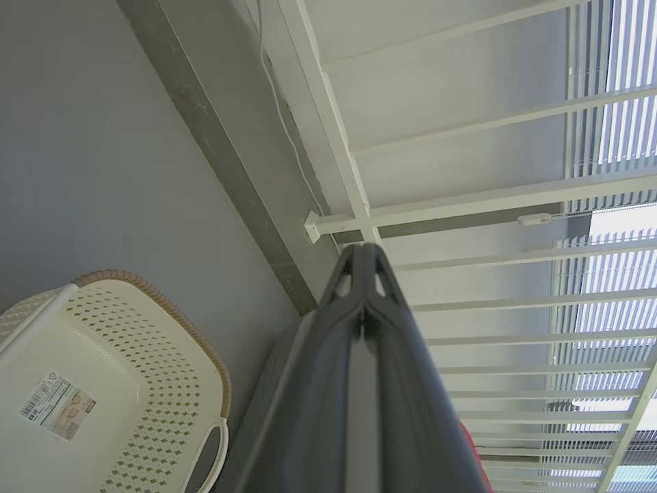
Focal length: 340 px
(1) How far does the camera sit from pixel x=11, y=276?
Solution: about 385 mm
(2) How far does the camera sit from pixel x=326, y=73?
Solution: about 686 mm
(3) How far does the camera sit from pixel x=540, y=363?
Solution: about 1269 mm
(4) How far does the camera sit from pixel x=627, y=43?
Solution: about 611 mm
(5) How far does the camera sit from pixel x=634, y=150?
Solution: about 710 mm
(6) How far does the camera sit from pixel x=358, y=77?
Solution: about 881 mm
